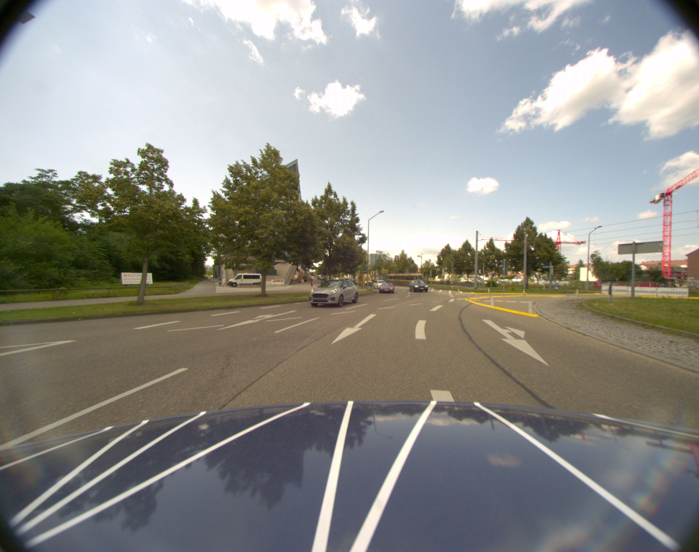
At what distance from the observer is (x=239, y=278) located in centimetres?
3833

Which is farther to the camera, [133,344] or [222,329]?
[222,329]

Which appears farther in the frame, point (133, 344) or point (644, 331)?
point (644, 331)

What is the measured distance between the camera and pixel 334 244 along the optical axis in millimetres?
26645

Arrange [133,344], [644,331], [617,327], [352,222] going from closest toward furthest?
[133,344], [644,331], [617,327], [352,222]

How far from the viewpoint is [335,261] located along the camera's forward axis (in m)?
29.3

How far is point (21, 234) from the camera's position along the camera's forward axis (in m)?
21.4

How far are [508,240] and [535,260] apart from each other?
7165mm

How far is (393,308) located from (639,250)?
18323 millimetres

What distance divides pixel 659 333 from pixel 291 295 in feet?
77.7

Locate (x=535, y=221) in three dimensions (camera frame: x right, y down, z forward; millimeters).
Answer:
(38392, -11912, 51150)

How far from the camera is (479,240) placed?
35.1 m

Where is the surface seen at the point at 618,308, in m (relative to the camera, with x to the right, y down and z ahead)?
(12.28, 1.36, 11.26)

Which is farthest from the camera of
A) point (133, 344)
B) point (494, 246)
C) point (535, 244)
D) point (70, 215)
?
point (494, 246)

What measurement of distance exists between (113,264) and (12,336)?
40.6 metres

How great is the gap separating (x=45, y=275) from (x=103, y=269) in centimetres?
1434

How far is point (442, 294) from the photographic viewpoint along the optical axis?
28.3m

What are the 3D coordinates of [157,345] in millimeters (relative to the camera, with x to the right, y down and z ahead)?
(-4922, 1704, 6234)

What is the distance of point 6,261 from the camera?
17.4 meters

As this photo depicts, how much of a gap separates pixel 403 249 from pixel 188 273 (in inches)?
2416

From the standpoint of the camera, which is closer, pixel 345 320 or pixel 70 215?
pixel 345 320

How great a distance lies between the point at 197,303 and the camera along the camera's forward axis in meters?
16.3

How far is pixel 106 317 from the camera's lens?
986cm
